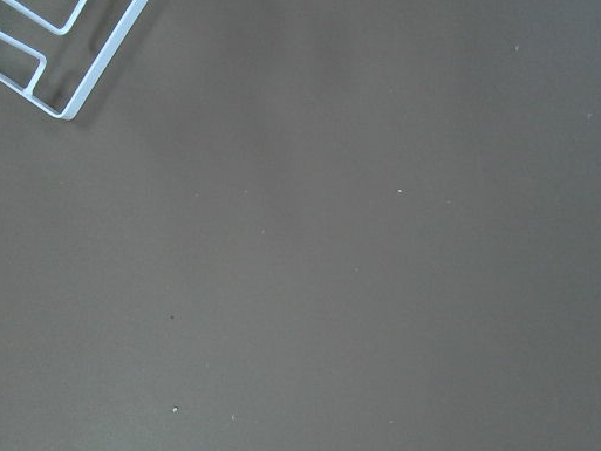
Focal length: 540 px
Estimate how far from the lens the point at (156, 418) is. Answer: It's roughly 14.0 inches from the lens.
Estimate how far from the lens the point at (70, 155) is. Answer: It's roughly 13.5 inches from the lens.
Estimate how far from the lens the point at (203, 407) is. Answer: It's roughly 14.0 inches from the lens.
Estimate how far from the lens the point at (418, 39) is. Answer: It's roughly 13.0 inches from the lens.
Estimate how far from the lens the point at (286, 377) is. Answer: It's roughly 13.9 inches from the lens.
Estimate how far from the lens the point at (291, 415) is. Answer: It's roughly 13.9 inches from the lens.
